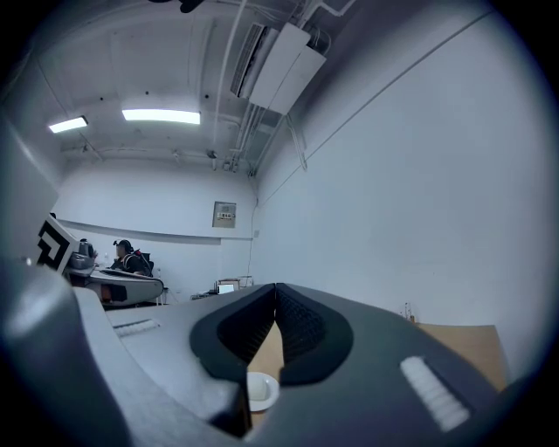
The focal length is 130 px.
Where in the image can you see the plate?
[272, 393]

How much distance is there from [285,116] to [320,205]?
4.588 ft

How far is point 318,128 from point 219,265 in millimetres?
2509

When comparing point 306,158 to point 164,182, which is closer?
point 306,158

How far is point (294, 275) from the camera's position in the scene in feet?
4.198

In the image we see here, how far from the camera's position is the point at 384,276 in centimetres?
54.5

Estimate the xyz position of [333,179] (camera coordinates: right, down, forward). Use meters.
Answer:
(0.412, -0.317, 0.939)

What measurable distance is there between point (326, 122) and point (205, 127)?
184.1 cm

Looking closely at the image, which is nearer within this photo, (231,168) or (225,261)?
(225,261)

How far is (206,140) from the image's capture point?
1.923 m

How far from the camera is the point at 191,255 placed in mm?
2050

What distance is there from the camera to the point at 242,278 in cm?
220.6

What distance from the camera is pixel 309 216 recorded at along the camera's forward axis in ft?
3.828

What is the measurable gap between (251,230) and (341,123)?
2206 mm

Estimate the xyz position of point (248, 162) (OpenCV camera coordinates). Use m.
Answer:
(-0.603, -1.153, 2.459)

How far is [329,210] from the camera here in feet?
3.141

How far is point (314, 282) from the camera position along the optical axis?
1.025 metres

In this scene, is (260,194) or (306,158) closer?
(306,158)
